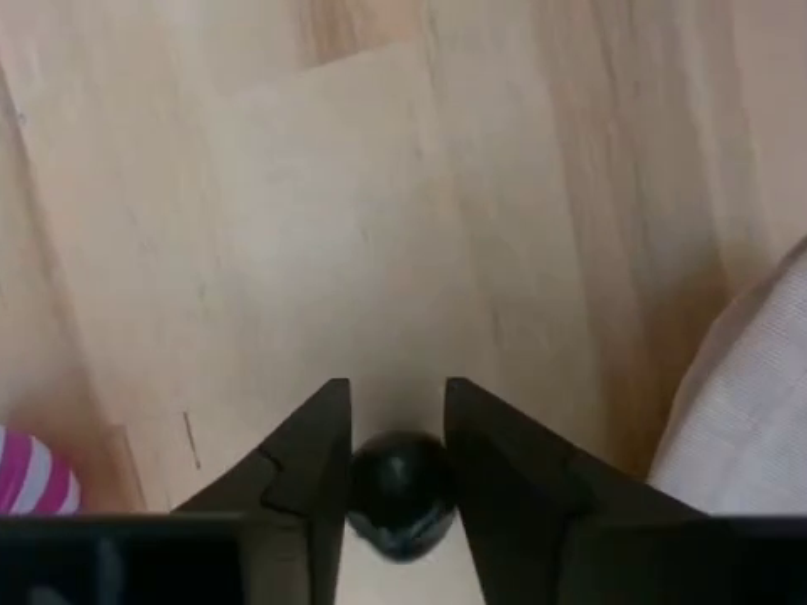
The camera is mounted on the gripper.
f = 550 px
How far are the pincers' tips from the beige cloth located at (779, 387)?
A. 63mm
B. 26mm
C. 41mm
A.
